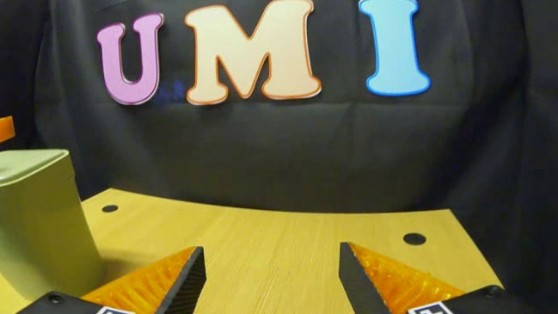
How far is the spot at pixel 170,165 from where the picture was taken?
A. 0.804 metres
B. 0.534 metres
A
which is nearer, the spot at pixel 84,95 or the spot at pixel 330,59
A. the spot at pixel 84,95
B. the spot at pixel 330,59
B
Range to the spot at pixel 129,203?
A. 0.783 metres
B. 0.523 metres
A
